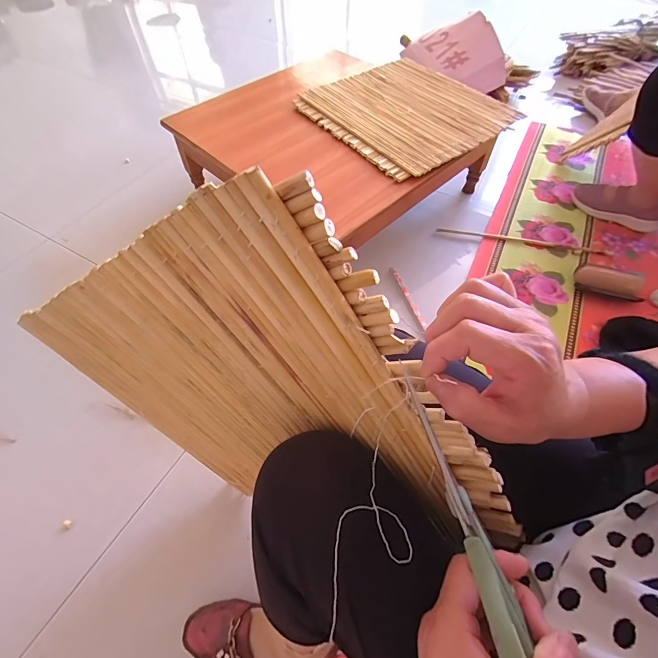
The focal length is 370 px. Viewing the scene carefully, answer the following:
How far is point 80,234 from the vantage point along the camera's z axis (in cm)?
109.2

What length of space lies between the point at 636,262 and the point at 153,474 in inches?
51.98

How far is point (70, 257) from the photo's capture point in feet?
3.425

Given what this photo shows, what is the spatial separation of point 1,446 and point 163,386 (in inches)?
23.75

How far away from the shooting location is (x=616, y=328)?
850 millimetres

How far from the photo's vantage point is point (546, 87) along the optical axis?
161.9 cm

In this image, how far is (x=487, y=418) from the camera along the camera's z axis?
0.218 metres

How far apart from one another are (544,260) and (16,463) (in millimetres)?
1345

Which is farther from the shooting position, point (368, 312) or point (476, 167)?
point (476, 167)

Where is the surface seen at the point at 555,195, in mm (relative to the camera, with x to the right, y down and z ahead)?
(719, -425, 1166)

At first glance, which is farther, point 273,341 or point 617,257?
point 617,257

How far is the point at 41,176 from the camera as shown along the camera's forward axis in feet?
4.394

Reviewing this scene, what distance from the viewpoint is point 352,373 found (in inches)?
10.55

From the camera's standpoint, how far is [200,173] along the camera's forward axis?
114.0 centimetres

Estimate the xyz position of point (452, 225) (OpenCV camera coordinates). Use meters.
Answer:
(0.440, -0.370, 1.312)

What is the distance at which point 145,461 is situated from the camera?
0.766 m

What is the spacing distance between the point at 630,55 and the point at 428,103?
1.231 meters

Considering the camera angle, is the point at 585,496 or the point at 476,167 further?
the point at 476,167

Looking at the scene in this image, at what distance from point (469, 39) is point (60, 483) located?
173.7 cm

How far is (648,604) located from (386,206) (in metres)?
0.745

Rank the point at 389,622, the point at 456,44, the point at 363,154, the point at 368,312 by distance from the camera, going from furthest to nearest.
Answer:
the point at 456,44 → the point at 363,154 → the point at 389,622 → the point at 368,312

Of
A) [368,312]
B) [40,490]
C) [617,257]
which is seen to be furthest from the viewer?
[617,257]

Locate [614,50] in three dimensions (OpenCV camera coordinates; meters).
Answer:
(1.188, -1.157, 1.528)
